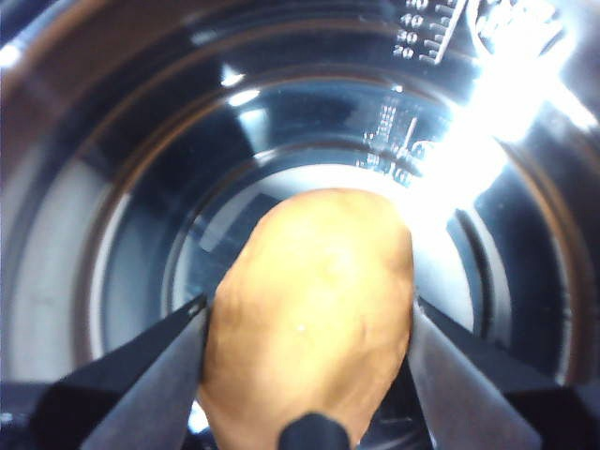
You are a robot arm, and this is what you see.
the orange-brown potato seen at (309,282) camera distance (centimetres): 10.8
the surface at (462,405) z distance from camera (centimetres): 10.2
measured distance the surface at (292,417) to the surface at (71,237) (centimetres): 9.1
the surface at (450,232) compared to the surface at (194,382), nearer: surface at (194,382)
